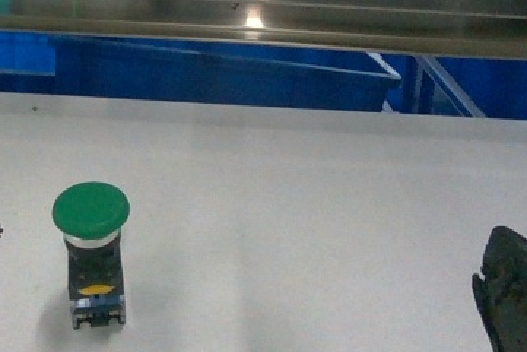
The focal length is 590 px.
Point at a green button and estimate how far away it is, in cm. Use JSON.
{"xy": [92, 253], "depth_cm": 28.4}
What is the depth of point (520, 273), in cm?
9.0
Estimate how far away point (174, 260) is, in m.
0.36
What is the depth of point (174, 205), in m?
0.41
